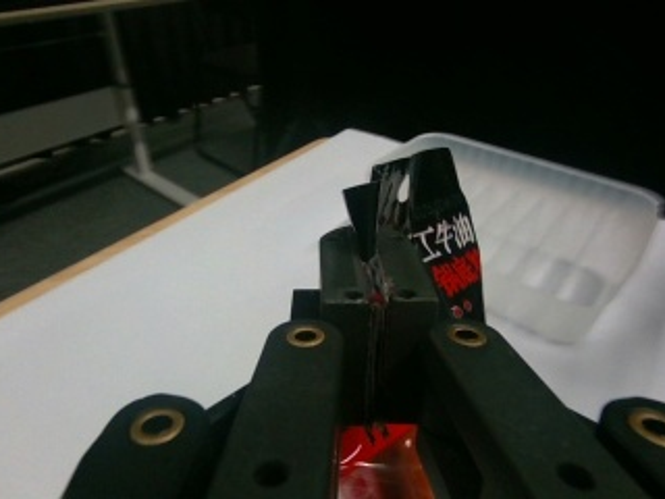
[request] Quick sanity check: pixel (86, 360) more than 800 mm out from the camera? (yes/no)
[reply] No.
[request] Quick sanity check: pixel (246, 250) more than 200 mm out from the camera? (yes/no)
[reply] Yes.
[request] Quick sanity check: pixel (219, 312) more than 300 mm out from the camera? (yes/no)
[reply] Yes.
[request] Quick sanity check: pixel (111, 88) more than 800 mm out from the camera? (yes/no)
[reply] Yes.
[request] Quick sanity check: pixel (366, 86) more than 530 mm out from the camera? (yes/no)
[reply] Yes.
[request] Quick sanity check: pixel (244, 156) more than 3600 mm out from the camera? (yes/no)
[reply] No.
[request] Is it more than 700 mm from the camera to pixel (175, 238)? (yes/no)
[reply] No.
